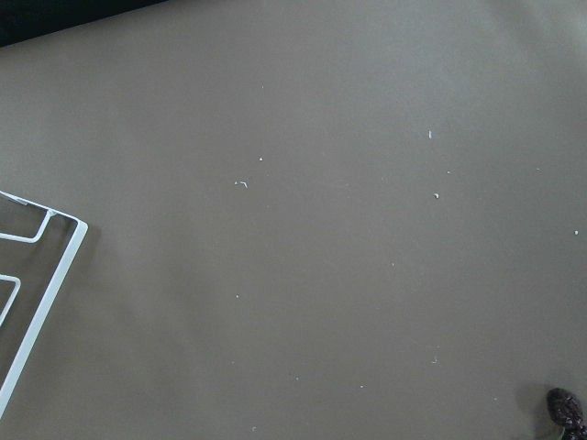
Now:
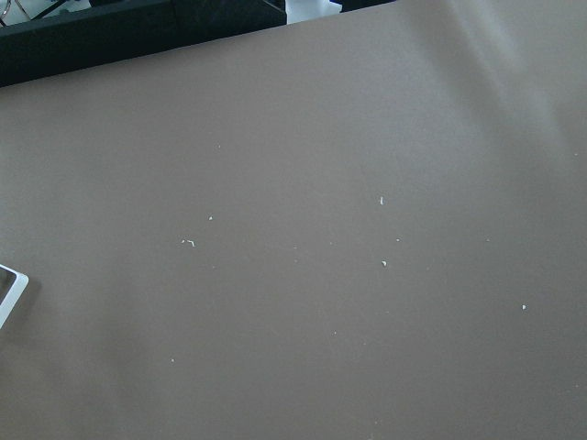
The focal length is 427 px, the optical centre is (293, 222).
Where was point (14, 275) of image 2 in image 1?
[74, 222]
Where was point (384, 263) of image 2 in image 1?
[437, 196]
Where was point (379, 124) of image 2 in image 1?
[423, 57]
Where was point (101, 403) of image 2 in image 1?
[171, 339]
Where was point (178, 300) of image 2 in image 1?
[236, 239]
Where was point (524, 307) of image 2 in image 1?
[576, 233]
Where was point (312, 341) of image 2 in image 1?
[370, 273]
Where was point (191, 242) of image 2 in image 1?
[243, 183]
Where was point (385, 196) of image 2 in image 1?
[433, 130]
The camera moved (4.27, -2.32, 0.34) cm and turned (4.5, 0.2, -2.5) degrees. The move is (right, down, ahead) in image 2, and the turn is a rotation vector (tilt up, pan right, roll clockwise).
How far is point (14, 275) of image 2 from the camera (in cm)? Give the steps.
In image 1: (74, 222)
Lens distortion: small
Without the rotation = (74, 222) rotated by (-4.5, -0.2, 2.5) degrees = (71, 246)
Parallax in x = 71 − 14 = 57 px
Pixels from centre = 71 − 293 = -222 px
Depth = (focal length × move right − pixels from centre × move ahead) ÷ parallax = (427 × 4.27 − (-222) × 0.34) ÷ 57 = (1823.29 − (-75.48)) ÷ 57 = 1898.77 ÷ 57 = 33.3 cm
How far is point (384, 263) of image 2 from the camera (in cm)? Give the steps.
In image 1: (437, 196)
Lens distortion: small
Without the rotation = (437, 196) rotated by (-4.5, -0.2, 2.5) degrees = (435, 236)
Parallax in x = 435 − 384 = 51 px
Pixels from centre = 435 − 293 = 142 px
Depth = (focal length × move right − pixels from centre × move ahead) ÷ parallax = (427 × 4.27 − 142 × 0.34) ÷ 51 = (1823.29 − 48.28) ÷ 51 = 1775.01 ÷ 51 = 34.8 cm
